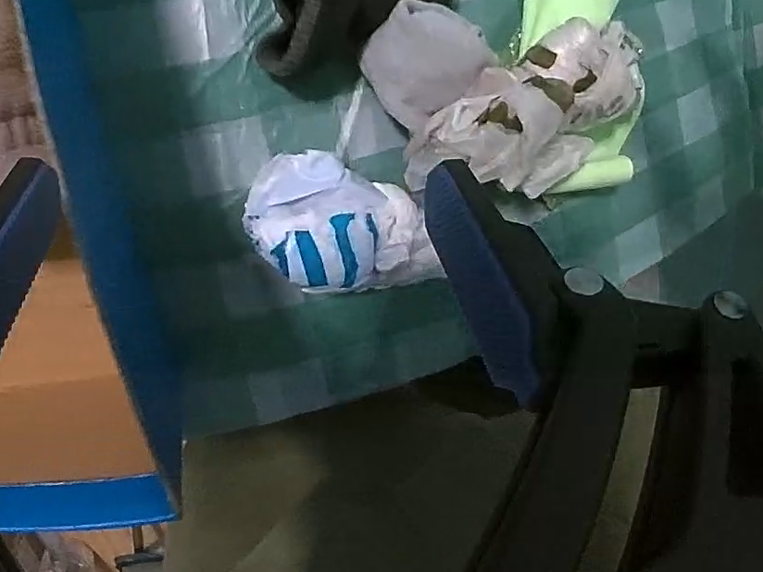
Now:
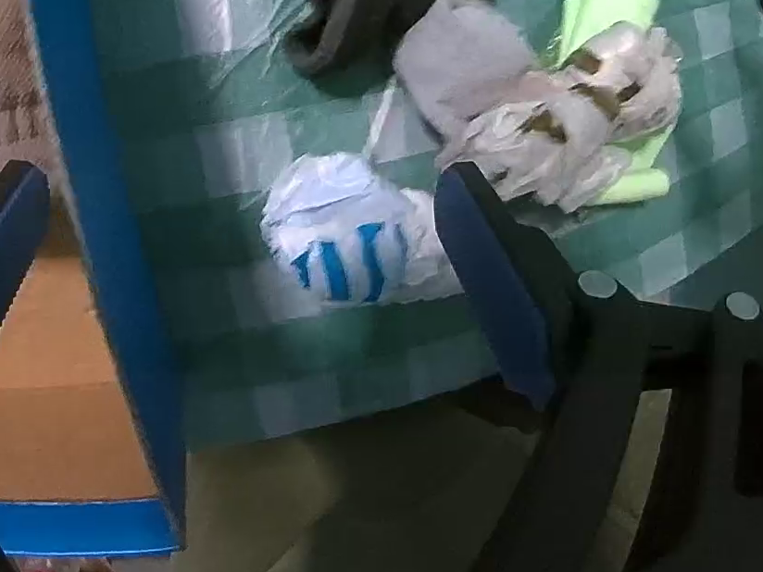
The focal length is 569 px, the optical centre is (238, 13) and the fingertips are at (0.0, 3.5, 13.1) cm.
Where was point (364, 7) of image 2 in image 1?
[326, 16]
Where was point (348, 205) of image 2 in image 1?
[322, 197]
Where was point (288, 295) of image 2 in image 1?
[272, 286]
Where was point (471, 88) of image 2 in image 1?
[432, 86]
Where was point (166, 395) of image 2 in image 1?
[163, 382]
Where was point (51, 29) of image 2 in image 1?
[43, 44]
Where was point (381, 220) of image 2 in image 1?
[353, 211]
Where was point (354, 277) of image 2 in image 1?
[329, 264]
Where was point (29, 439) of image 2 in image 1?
[35, 429]
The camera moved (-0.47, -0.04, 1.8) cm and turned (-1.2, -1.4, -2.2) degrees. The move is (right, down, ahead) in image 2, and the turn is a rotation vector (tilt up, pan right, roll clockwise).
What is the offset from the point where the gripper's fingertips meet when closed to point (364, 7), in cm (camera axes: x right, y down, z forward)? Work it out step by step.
In image 1: (326, 16)
Lens distortion: small
With the camera's turn undone = (326, 16) rotated by (1.2, 1.4, 2.2) degrees = (340, 8)
Disparity in x = 340 − 364 = -24 px
Pixels from centre = 340 − 238 = 102 px
Depth = (focal length × move right − pixels from centre × move ahead) ÷ disparity = (569 × (-0.47) − 102 × 1.8) ÷ (-24) = (-267.43 − 183.6) ÷ (-24) = -451.03 ÷ (-24) = 18.8 cm
Right of the camera = (x − centre x) × depth ÷ focal length = (364 − 238) × 18.8 ÷ 569 = 4.2 cm
Down from the camera = (y − centre y) × depth ÷ focal length = (7 − 13) × 18.8 ÷ 569 = -0.2 cm
From the fingertips = (right, down, depth) − fingertips = (4.2, -0.2, 18.8) − (0.0, 3.5, 13.1) = (4.2, -3.7, 5.7) cm
Between the fingers? no
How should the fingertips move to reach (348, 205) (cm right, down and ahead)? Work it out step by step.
In image 1: (322, 197)
Lens distortion: too large to triangulate
Depth ≈ 19.1 cm
Right of the camera ≈ 3.9 cm
Down from the camera ≈ 6.8 cm
From the fingertips = (right, down, depth) − fingertips = (3.9, 6.8, 19.1) − (0.0, 3.5, 13.1) = (3.9, 3.3, 6.0) cm
Between the fingers? no
